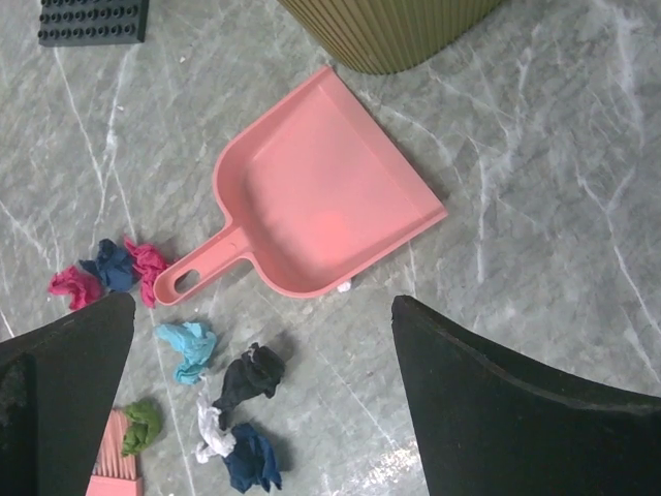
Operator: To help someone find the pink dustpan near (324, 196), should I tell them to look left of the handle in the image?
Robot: no
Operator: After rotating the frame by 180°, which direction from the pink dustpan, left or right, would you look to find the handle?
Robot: right
